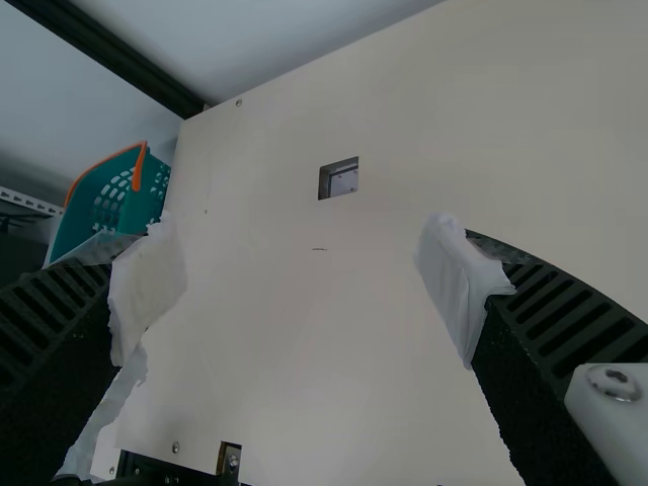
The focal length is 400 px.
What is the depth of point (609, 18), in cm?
39.4
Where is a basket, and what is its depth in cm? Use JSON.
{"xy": [84, 217], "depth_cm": 85.7}
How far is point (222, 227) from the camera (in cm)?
63.8
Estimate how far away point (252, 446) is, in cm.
48.6
